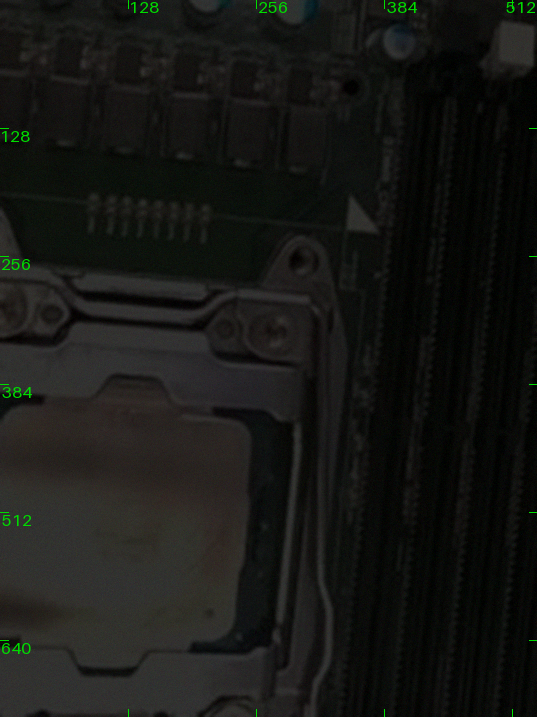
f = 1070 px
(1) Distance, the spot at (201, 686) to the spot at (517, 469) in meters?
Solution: Approximately 0.068 meters.
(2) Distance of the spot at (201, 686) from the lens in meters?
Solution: Approximately 0.190 meters.
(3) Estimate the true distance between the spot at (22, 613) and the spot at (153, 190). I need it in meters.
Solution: Approximately 0.073 meters.
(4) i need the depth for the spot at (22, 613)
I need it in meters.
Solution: Approximately 0.182 meters.
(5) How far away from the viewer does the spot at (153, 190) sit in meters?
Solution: Approximately 0.183 meters.
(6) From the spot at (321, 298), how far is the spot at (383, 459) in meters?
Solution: Approximately 0.032 meters.
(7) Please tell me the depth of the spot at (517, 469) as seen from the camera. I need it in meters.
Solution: Approximately 0.200 meters.
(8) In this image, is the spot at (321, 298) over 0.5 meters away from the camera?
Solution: No.
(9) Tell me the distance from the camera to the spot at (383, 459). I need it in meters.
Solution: Approximately 0.196 meters.
